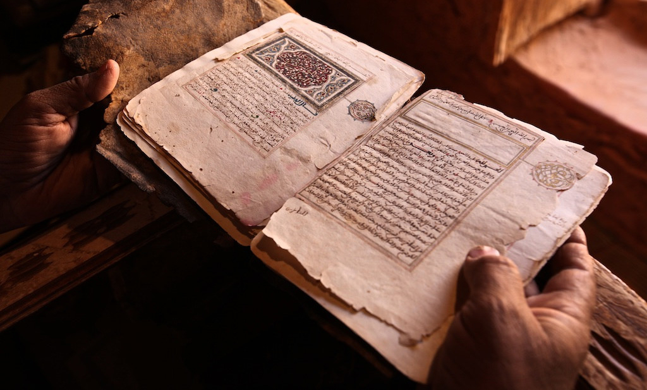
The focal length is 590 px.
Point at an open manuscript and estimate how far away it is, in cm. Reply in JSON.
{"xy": [358, 177], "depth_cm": 38.5}
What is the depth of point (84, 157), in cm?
47.4
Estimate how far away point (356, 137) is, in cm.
41.1
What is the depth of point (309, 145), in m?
0.409
